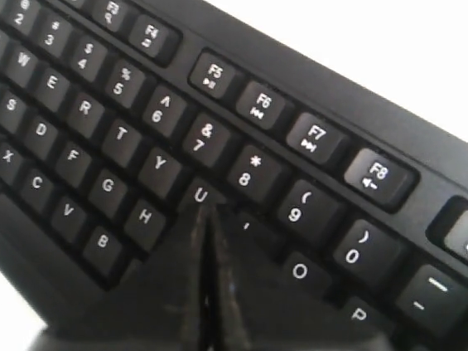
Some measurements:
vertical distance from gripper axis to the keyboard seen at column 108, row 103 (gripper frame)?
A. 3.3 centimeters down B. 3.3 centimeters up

B. 3.3 centimeters up

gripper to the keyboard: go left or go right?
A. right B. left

B. left

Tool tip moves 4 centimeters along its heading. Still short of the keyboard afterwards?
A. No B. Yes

B. Yes

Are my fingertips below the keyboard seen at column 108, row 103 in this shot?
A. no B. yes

B. yes

